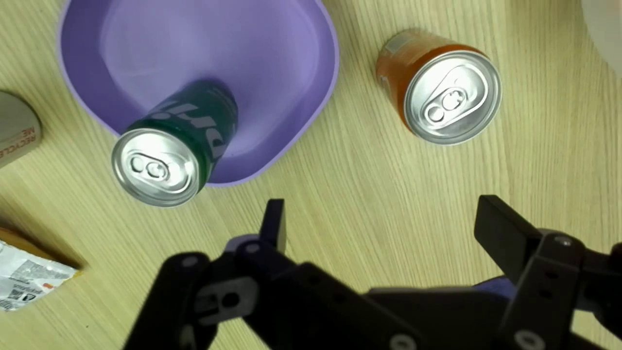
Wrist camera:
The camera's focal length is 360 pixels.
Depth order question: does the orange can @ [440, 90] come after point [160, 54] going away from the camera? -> nope
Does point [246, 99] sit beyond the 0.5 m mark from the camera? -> nope
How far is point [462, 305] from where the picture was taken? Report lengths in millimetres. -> 92 mm
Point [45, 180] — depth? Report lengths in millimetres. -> 340 mm
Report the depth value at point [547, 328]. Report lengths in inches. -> 2.9 in
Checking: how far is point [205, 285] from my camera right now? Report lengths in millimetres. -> 104 mm
